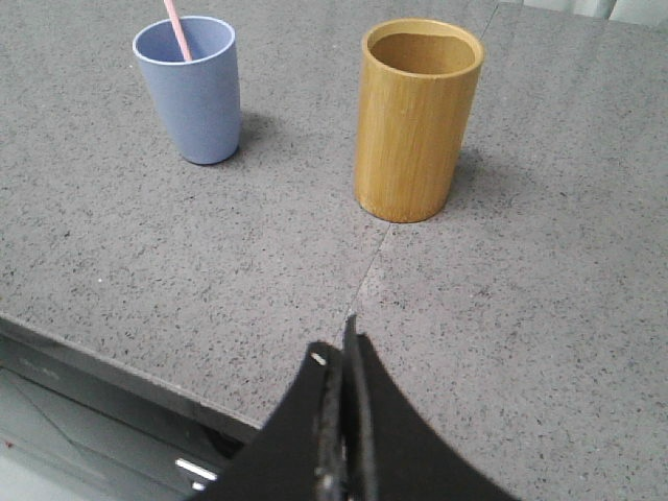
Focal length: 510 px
* **pixel (558, 435) vs pixel (22, 231) closest:** pixel (558, 435)
* **direct distance the cup at pixel (193, 88)–pixel (558, 435) (cm):** 34.4
* **closer one (pixel (269, 144), pixel (361, 151)):** pixel (361, 151)
